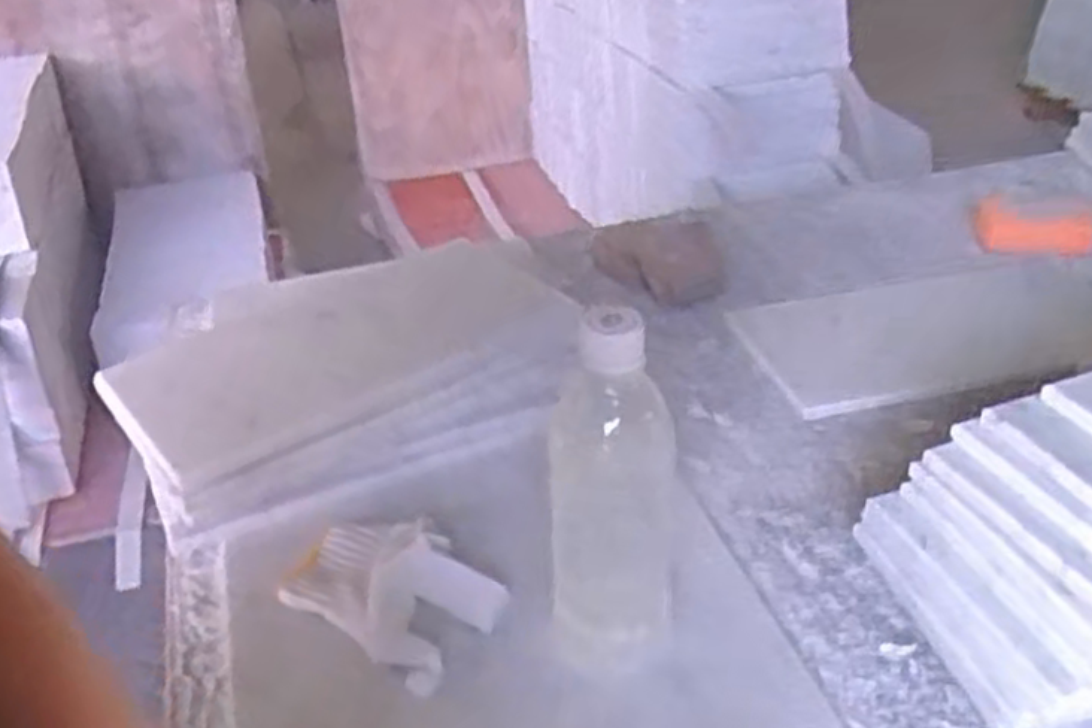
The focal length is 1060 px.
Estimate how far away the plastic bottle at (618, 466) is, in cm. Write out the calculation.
Opposite edges: (611, 305), (611, 669)
Actual size ≈ 18.7 cm
Size in pixels = 669 - 305 = 364 px
Distance = focal length × actual size / size in pixels = 1060 × 18.7 / 364 = 54.5 cm
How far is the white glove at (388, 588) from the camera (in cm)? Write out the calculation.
Opposite edges: (303, 560), (440, 683)
Actual size ≈ 10.7 cm
Size in pixels = √((440 - 303)² + (683 - 560)²) = 184 px
Distance = focal length × actual size / size in pixels = 1060 × 10.7 / 184 = 61.6 cm
